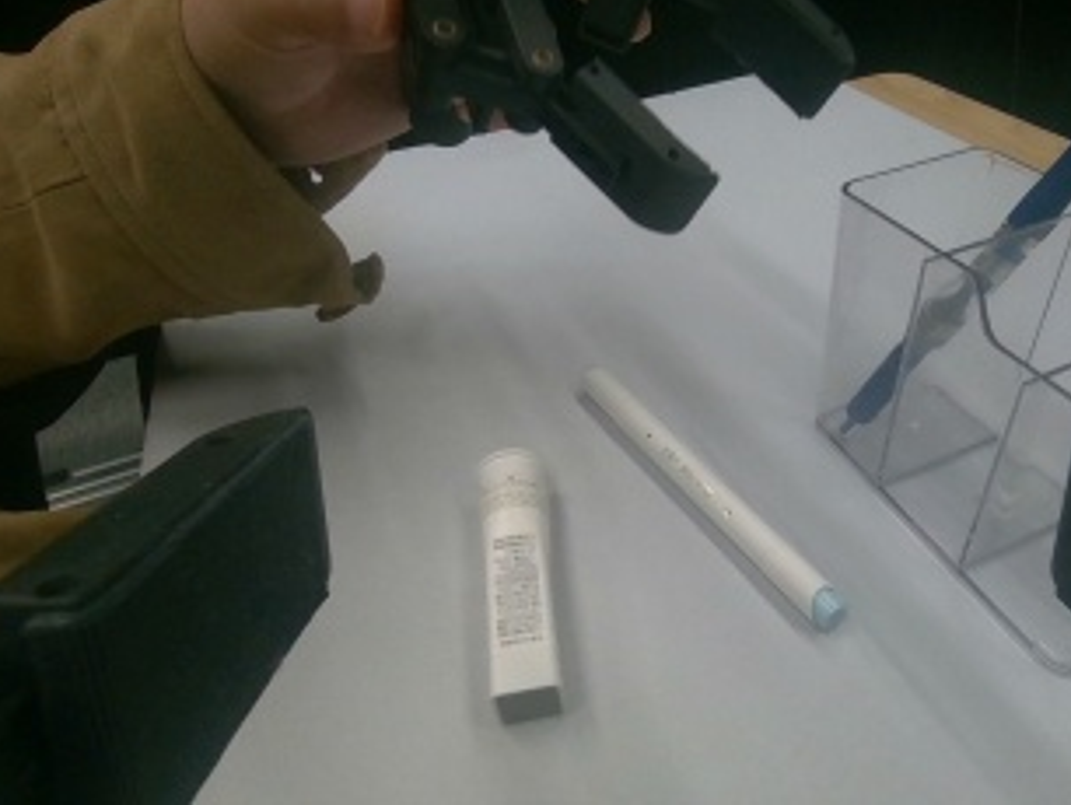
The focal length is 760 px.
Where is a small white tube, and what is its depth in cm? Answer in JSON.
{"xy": [519, 596], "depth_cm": 22.6}
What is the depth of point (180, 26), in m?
0.25
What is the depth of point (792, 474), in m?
0.29
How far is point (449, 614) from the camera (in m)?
0.25
